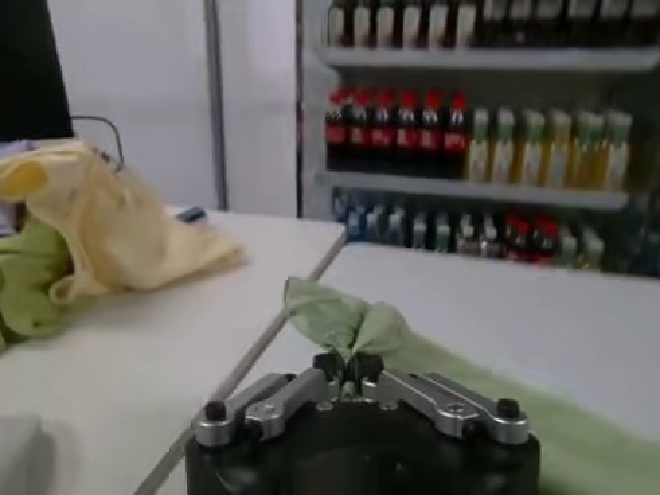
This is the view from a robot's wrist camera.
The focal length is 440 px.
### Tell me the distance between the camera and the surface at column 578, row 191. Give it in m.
1.24m

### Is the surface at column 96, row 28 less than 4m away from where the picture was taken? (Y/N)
Y

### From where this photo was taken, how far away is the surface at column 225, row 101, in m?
2.14m

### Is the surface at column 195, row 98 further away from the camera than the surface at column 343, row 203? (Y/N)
Y

